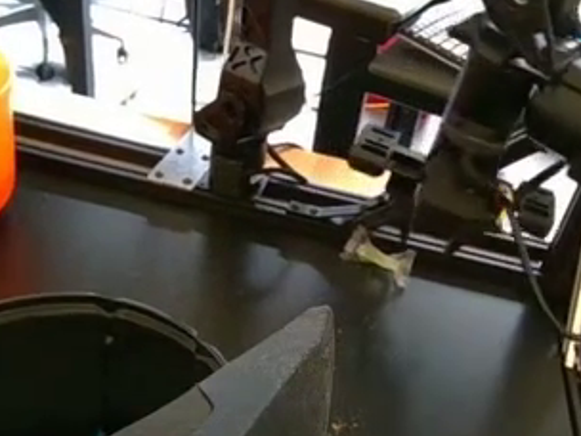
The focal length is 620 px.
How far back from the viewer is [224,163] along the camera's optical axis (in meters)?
0.640

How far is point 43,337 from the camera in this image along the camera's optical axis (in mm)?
353

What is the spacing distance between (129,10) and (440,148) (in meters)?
3.087

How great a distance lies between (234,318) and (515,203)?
25.3cm

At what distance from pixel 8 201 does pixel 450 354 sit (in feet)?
1.436

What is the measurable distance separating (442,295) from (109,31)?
2790 mm

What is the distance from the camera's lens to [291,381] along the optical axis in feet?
0.266

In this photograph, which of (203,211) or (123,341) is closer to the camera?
(123,341)

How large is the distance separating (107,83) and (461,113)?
250.6cm

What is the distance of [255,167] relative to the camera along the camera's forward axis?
64.6 cm

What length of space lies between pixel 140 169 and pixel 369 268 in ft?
0.872

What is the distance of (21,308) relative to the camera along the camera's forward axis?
345mm

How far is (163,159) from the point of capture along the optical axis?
0.697m

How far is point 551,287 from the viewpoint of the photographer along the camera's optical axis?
607 mm

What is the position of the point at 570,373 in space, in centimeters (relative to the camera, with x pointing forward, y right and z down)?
(52.4, 25.2, 14.1)

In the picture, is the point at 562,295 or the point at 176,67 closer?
the point at 562,295

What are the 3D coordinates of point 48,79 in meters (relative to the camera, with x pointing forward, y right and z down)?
(2.709, -0.973, -0.564)

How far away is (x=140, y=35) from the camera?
3.236m

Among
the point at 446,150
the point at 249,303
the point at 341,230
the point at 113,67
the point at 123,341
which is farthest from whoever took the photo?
the point at 113,67

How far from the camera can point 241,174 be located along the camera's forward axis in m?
0.640

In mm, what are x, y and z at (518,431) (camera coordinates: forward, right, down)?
(467, 181, 170)

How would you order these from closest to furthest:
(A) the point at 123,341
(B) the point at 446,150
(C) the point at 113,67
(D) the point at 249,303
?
(A) the point at 123,341 → (B) the point at 446,150 → (D) the point at 249,303 → (C) the point at 113,67

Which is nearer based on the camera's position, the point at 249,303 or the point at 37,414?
the point at 37,414
